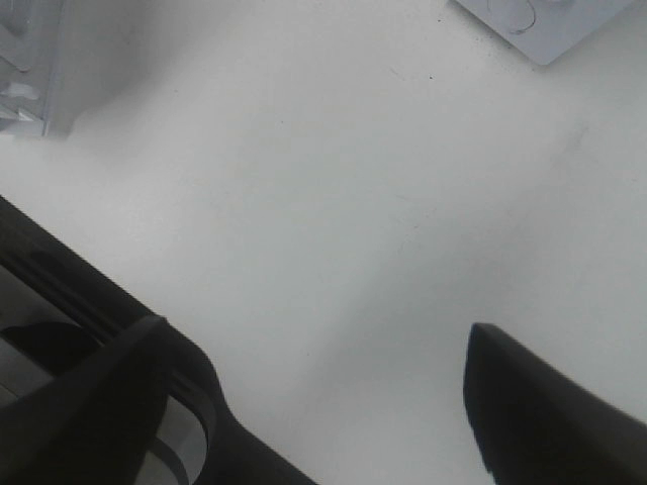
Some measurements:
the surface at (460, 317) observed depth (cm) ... 36.3
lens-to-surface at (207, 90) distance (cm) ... 36.0
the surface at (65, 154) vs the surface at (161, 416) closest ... surface at (161, 416)
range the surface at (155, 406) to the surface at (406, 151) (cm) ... 29.4
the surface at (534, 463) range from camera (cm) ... 9.3
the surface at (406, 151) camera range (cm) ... 37.0
